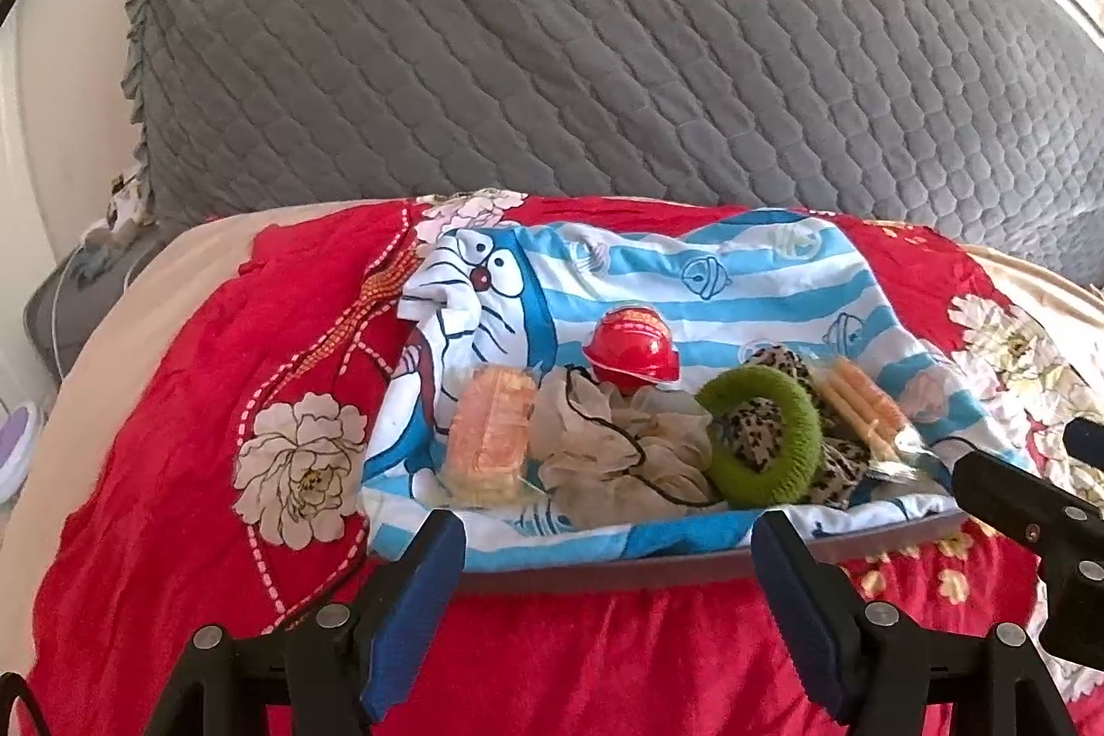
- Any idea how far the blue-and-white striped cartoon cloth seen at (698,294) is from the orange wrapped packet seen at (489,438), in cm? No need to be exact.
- Estimated: 19 cm.
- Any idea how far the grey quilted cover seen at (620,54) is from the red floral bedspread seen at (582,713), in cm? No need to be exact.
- Estimated: 56 cm.
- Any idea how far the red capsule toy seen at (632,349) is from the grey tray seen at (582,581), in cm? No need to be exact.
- Estimated: 12 cm.
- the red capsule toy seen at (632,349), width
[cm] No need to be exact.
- Something like 5 cm.
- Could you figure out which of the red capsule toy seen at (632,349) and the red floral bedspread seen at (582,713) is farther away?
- The red capsule toy is further.
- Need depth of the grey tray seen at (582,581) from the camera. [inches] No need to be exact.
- 7 in or so.
